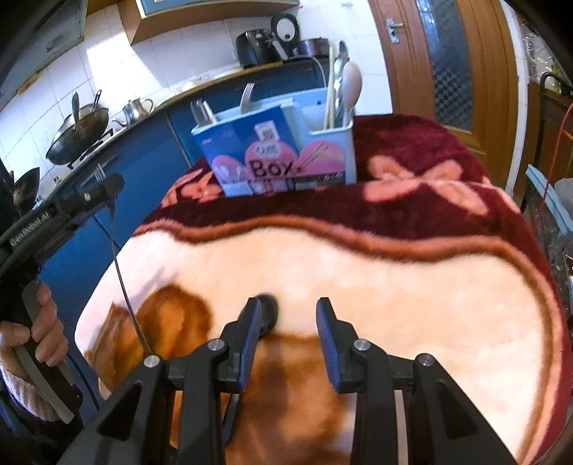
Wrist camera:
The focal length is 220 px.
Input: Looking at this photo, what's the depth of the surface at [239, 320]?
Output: The surface at [239, 320] sits about 3.8 inches away.
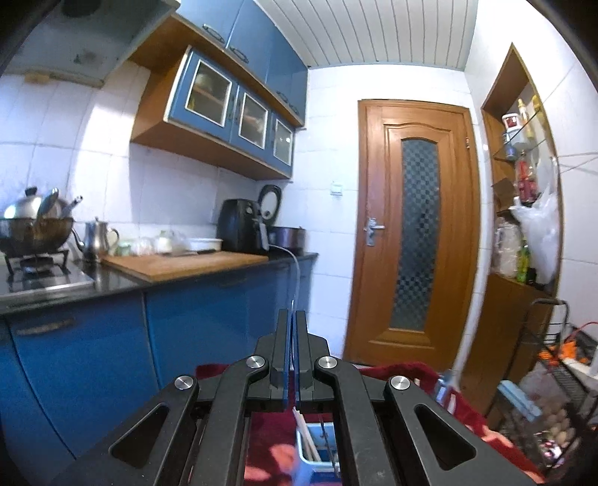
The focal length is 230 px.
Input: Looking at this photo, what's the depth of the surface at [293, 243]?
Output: The surface at [293, 243] sits about 57.8 inches away.
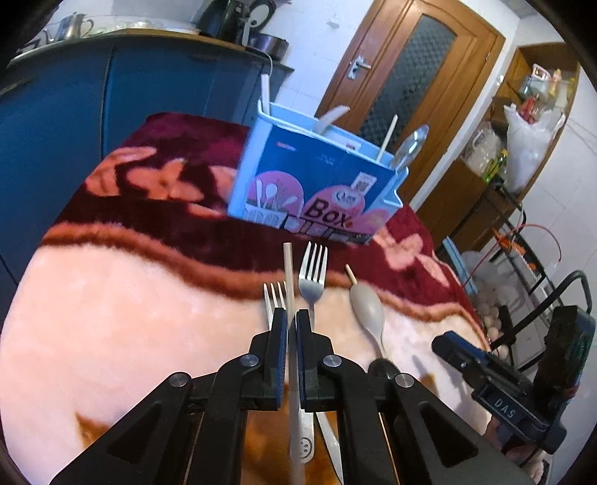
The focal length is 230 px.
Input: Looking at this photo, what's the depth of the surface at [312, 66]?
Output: The surface at [312, 66] sits about 43.9 inches away.
